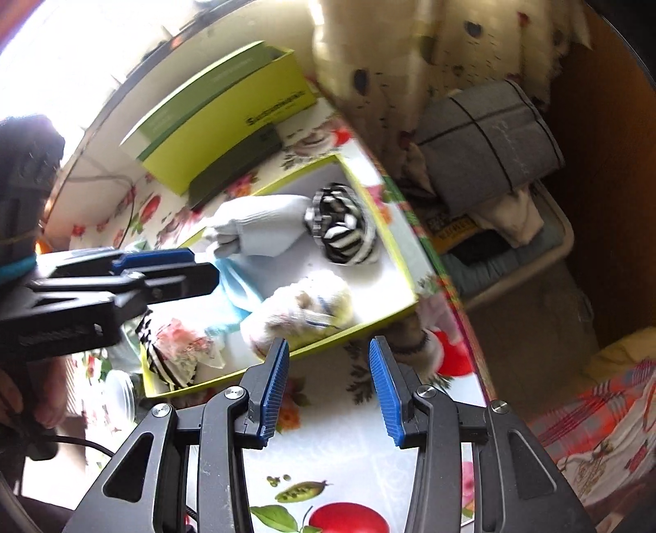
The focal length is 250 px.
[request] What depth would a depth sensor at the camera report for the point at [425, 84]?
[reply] 10.0 inches
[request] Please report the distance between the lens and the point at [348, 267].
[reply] 8.0 inches
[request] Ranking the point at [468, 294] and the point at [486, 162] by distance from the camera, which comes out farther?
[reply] the point at [468, 294]
